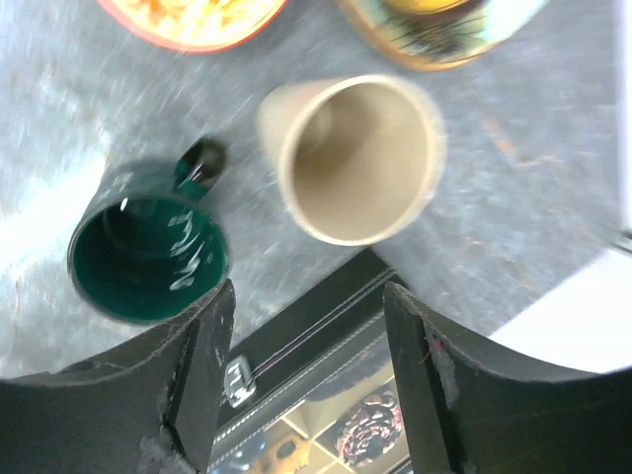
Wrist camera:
sideways alignment to the mug near (x=148, y=252)	0.127 meters left
tool tip to the tall beige cup along axis	0.149 meters
the bowl near (x=154, y=20) horizontal offset from tool tip	0.084 meters left
fingertip-to-tall beige cup lateral offset	0.032 meters right
the bowl near (x=154, y=20) offset from the jaw tips along pointing direction	0.145 meters
